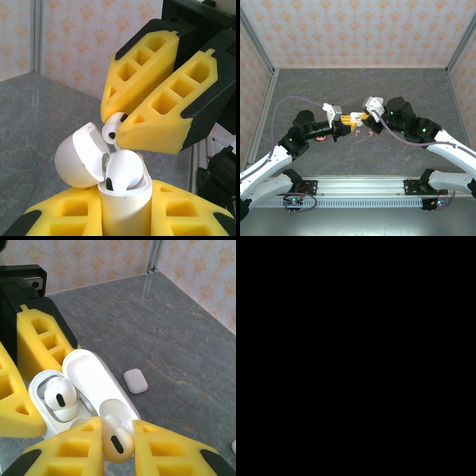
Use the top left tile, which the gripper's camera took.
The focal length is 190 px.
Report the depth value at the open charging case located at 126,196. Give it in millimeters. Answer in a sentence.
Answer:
From where the picture was taken, the open charging case located at 126,196 is about 65 mm away.
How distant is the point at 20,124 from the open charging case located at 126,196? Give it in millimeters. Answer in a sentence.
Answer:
Between the open charging case located at 126,196 and the point at 20,124, the distance is 544 mm.
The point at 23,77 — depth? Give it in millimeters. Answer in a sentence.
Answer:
The camera is separated from the point at 23,77 by 767 mm.
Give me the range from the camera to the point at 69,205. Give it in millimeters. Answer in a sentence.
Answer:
The distance from the camera to the point at 69,205 is 69 mm.
